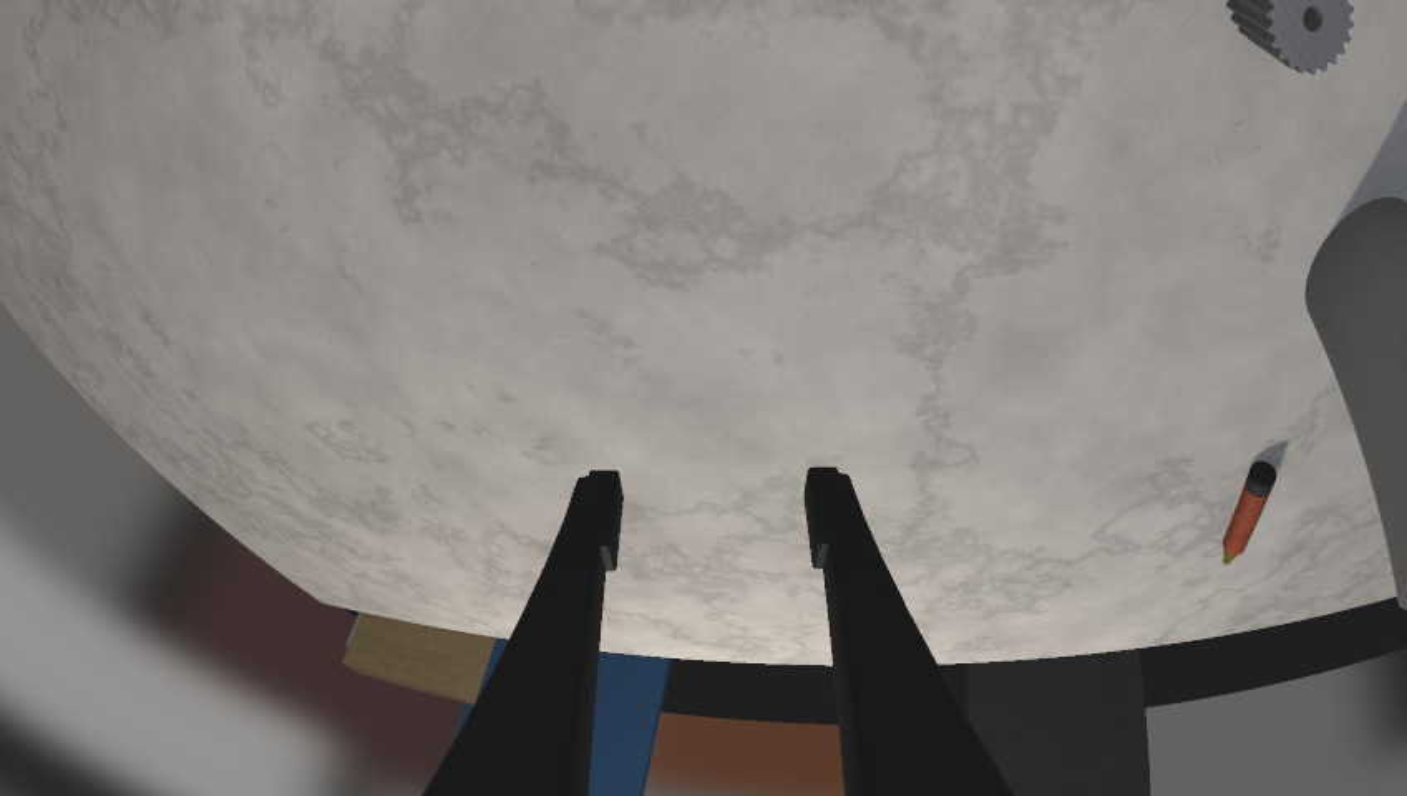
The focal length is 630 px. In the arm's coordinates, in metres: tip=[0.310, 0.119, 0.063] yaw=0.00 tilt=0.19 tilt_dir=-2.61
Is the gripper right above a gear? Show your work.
Gear: pixel (1295, 35)
Going straight down, the gripper lands at: (758, 237)
Gap right in the image ≈ 0.126 m
Gap up in the image ≈ 0.100 m
Image right, in the arm's axes = (cos(yaw), sin(yaw)) = (cos(0.00), sin(0.00)) = (1.000, 0.000)
Image up, in the arm's axes = (-sin(yaw), cos(yaw)) = (0.000, 1.000)
Move = gap right * image right + gap up * image up = 0.126 * (1.000, 0.000) + 0.100 * (0.000, 1.000) = (0.126, 0.100) m
Target = tip + move = (0.310, 0.119) + (0.126, 0.100) = (0.436, 0.219) m
Length of the move = sqrt(0.126^2 + 0.100^2) = 0.161 m
Lined up (within 0.02 m)? 0.161 >= 0.02, so no
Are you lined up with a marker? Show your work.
Marker: pixel (1248, 509)
Going straight down, the gripper lands at: (758, 237)
Gap right in the image ≈ 0.249 m
Gap up in the image ≈ -0.097 m
Image right, in the arm's axes = (cos(yaw), sin(yaw)) = (cos(0.00), sin(0.00)) = (1.000, 0.000)
Image up, in the arm's axes = (-sin(yaw), cos(yaw)) = (0.000, 1.000)
Move = gap right * image right + gap up * image up = 0.249 * (1.000, 0.000) + (-0.097) * (0.000, 1.000) = (0.249, -0.097) m
Target = tip + move = (0.310, 0.119) + (0.249, -0.097) = (0.559, 0.022) m
Length of the move = sqrt(0.249^2 + (-0.097)^2) = 0.267 m
Lined up (within 0.02 m)? 0.267 >= 0.02, so no
